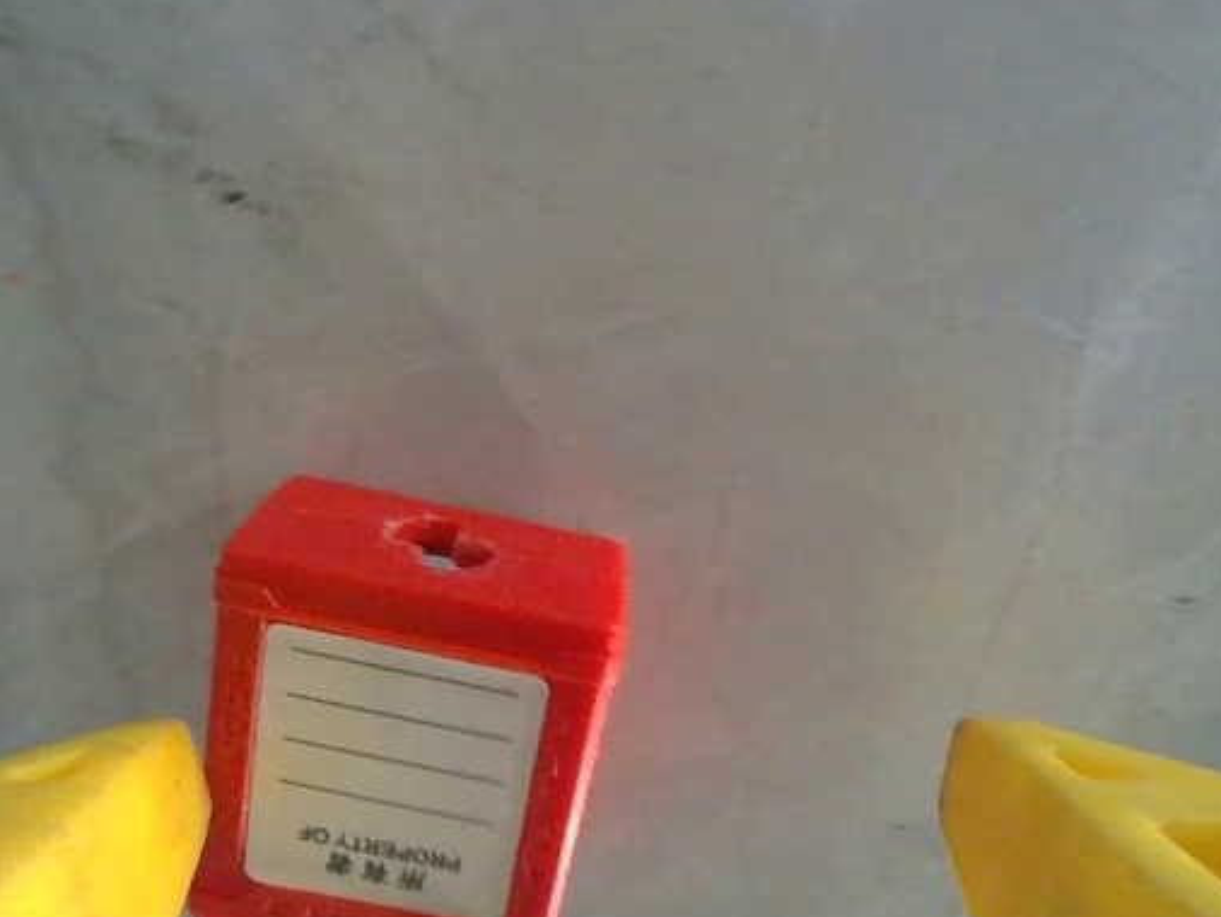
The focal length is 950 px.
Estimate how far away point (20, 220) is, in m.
0.099
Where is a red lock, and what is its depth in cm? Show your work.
Location: (418, 655)
Edge pixels: (213, 695), (589, 774)
Span in pixels = √((589 − 213)² + (774 − 695)²) = 384 px
Real span ≈ 3.7 cm
Depth = focal length × real span / span in pixels = 950 × 3.7 / 384 = 9.2 cm
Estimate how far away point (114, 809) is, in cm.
7.8
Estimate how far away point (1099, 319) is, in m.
0.098
